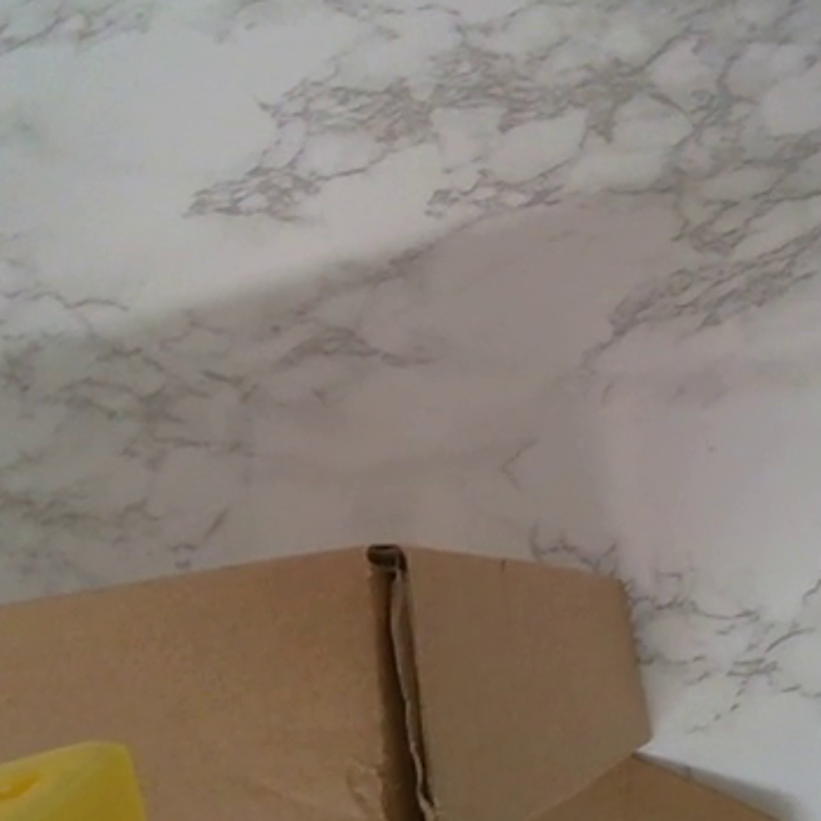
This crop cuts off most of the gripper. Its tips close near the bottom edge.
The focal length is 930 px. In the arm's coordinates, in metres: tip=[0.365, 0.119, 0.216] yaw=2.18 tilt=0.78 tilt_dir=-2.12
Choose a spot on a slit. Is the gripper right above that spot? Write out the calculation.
Slit: pixel (399, 711)
Going straight down, the gripper lands at: (741, 727)
Error right in the picture ≈ -0.031 m
Error up in the picture ≈ 0.007 m
Picture right, in the arm's axes = (cos(yaw), sin(yaw)) = (cos(2.18), sin(2.18)) = (-0.572, 0.820)
Picture up, in the arm's axes = (-sin(yaw), cos(yaw)) = (-0.820, -0.572)
Move = error right × picture right + error up × picture up = -0.031 × (-0.572, 0.820) + 0.007 × (-0.820, -0.572) = (0.012, -0.029) m
New position = tip + move = (0.365, 0.119) + (0.012, -0.029) = (0.377, 0.090) m
Distance to move = √(0.012² + (-0.029)²) = 0.031 m
Lined up (within 0.02 m)? 0.031 ≥ 0.02, so no
